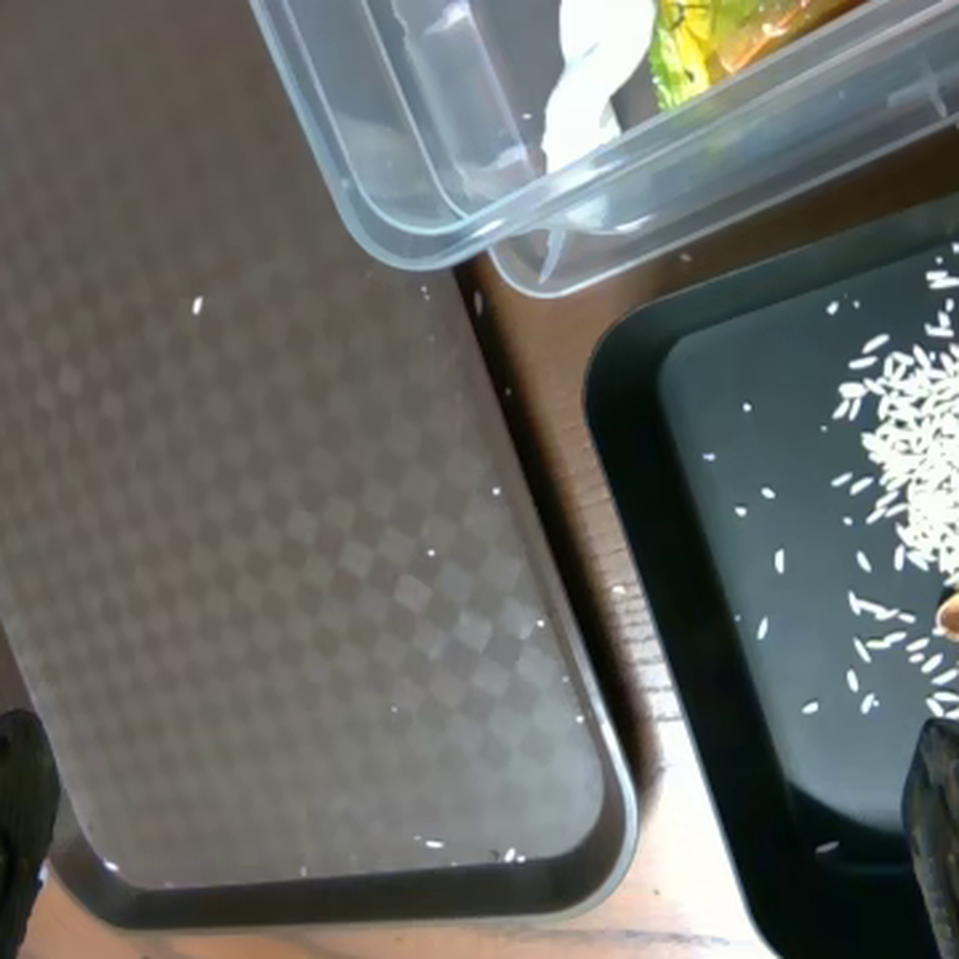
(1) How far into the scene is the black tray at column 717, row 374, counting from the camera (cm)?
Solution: 24.0 cm or so.
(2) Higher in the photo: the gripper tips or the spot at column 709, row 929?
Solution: In the photo, the gripper tips appear higher than the spot at column 709, row 929.
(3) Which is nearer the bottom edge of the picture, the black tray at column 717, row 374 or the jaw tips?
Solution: The jaw tips are closer to the bottom edge than the black tray at column 717, row 374.
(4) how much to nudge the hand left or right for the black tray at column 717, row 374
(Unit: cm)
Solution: About 6.8 cm to the right.
